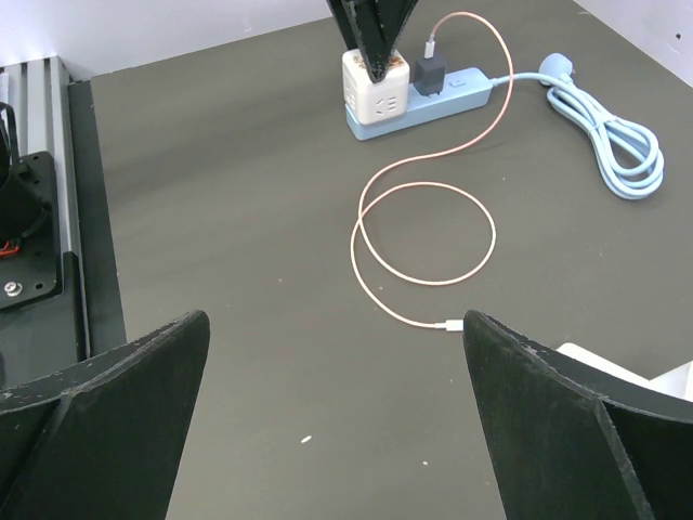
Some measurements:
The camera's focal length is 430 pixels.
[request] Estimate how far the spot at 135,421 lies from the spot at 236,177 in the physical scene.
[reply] 15.6 inches.
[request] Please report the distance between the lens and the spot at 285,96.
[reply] 21.0 inches.
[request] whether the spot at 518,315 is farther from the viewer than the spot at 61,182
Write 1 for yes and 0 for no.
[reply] 0
